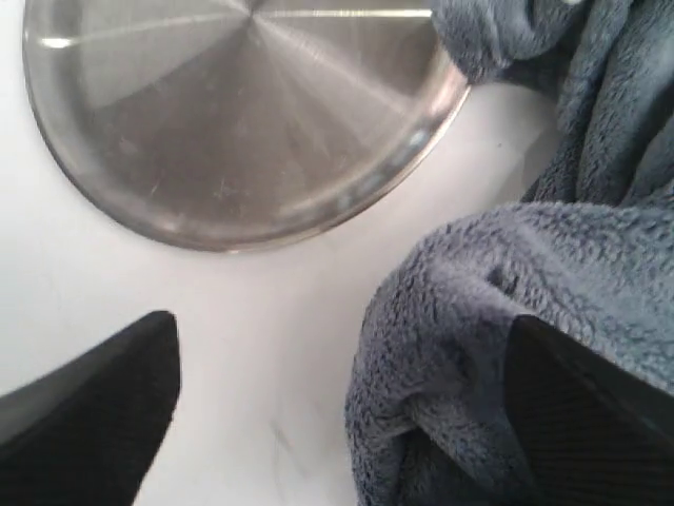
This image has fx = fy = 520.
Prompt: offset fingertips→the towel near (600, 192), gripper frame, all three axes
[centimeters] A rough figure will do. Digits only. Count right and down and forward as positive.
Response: [10, -2, 9]

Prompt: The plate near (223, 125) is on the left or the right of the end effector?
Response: left

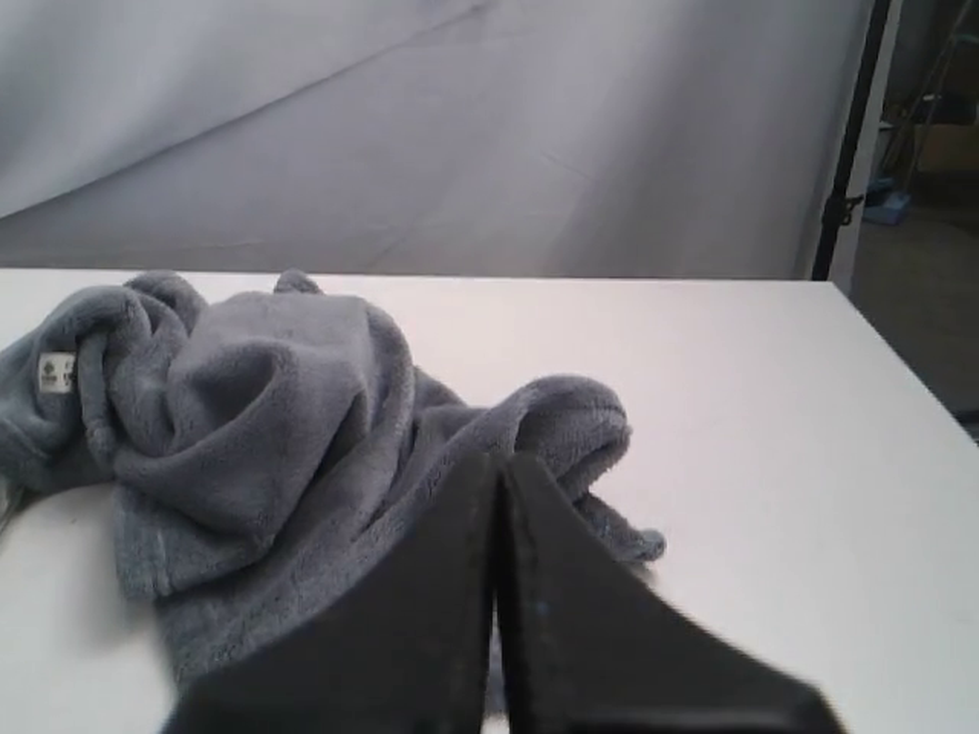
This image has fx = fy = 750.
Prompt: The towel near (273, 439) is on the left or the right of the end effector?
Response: left

